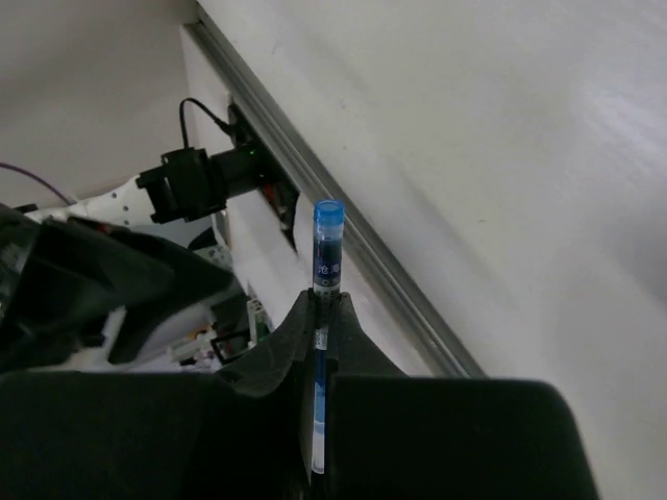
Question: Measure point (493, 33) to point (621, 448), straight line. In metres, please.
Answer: 0.242 m.

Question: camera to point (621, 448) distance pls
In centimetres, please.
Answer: 23.4 cm.

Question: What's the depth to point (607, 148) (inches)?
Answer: 7.1 in.

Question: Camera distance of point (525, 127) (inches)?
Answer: 8.3 in.

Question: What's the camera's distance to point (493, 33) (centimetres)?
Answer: 20.7 cm.

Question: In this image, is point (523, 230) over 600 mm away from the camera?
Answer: No.

